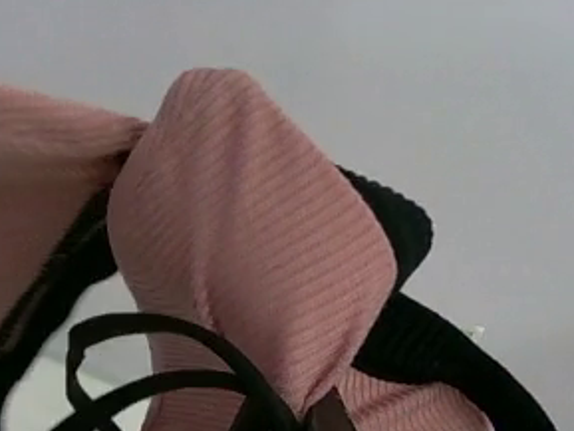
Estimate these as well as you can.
Estimate how far from the lens the surface at (364, 76) is.
A. 0.91 m
B. 2.95 m
C. 0.51 m
D. 1.64 m
C.
In this picture, how far from the camera is the surface at (32, 140)?
A. 0.14 m
B. 0.09 m
A.
Which is at a greater distance from the camera, the surface at (344, 231) or the surface at (290, 76)?
A. the surface at (344, 231)
B. the surface at (290, 76)
B.
Tell me which of the surface at (350, 227) and the surface at (531, 48) is more distant from the lens.
A. the surface at (531, 48)
B. the surface at (350, 227)
A.
